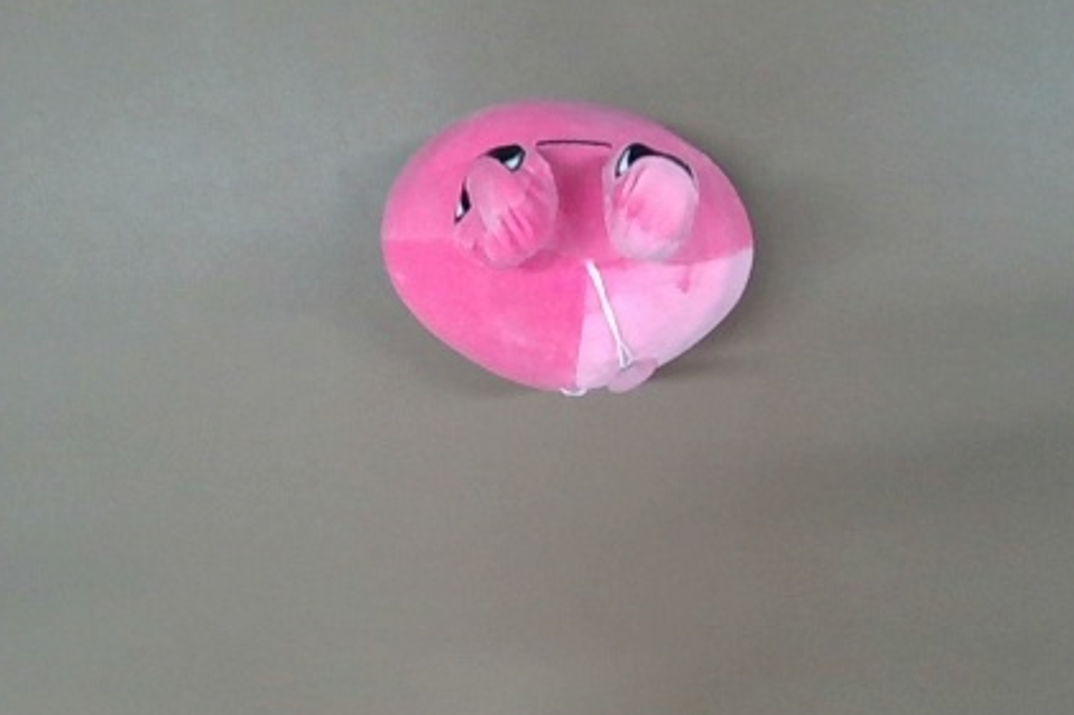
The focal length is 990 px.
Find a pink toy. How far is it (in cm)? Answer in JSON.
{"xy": [565, 241], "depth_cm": 44.4}
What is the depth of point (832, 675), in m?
0.642
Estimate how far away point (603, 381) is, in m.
0.498
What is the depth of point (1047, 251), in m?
0.583
